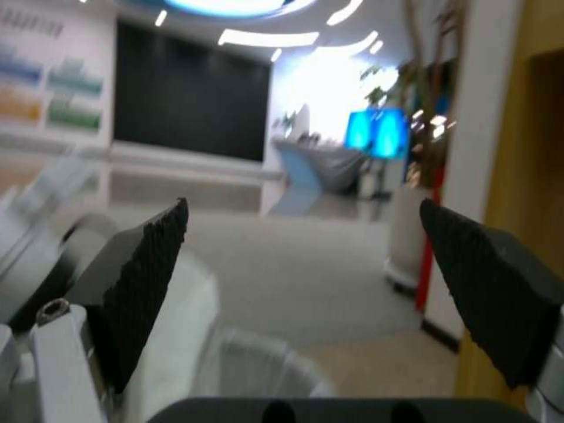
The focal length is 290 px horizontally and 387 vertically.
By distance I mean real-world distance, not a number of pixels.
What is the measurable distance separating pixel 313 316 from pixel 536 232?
0.85m

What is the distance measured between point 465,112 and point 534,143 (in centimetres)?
77.5

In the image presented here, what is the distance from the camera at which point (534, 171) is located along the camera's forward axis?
46.5 centimetres

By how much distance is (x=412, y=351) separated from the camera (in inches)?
43.00

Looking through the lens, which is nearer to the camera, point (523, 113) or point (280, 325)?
point (523, 113)

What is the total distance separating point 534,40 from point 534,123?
94 millimetres

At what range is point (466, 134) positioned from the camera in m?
1.12

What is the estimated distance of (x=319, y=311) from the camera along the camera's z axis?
4.234ft

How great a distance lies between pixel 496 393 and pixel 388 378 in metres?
0.45

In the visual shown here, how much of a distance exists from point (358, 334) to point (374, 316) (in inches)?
7.85

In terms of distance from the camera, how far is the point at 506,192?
0.45m

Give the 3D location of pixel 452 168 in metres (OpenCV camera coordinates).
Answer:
(0.693, -0.130, 1.165)

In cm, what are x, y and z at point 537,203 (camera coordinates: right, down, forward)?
(43.4, -0.9, 48.3)

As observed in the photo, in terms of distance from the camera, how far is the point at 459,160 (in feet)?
3.77

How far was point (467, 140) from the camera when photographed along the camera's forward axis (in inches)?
44.08

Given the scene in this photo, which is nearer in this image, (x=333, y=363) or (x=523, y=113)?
(x=523, y=113)

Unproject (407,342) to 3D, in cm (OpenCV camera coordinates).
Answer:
(50.3, 40.1, 114.9)

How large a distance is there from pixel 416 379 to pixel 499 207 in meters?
0.66

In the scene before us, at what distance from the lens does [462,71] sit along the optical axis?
1.14 m

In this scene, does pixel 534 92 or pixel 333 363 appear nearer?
pixel 534 92

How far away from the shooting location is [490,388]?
51.0 cm
